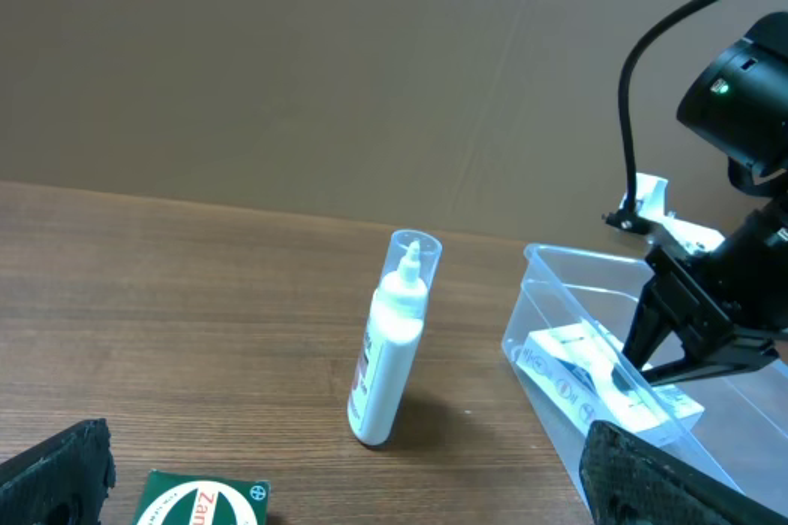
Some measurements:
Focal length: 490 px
After turning the image a quarter turn clockwise, would the green pack sit below or above the white bottle at x=400, y=298?
[1] below
[2] above
2
When the white bottle at x=400, y=298 is spotted before the green pack during a straight side-to-side glance across the photo, toward which side, left or right, is the glance moving?
[1] left
[2] right
1
If a printer prints this photo starting from its bottom edge, which of the green pack or the white bottle at x=400, y=298 gets printed first?
[1] the green pack
[2] the white bottle
1
If the camera pans right, does the container at x=755, y=444 leave the frame later or earlier than whatever is at the centre right now?
[1] earlier
[2] later
2
If the goal is to get the container at x=755, y=444 farther from the photo's vertical midline, should I tap its right or left side?
[1] right
[2] left
2
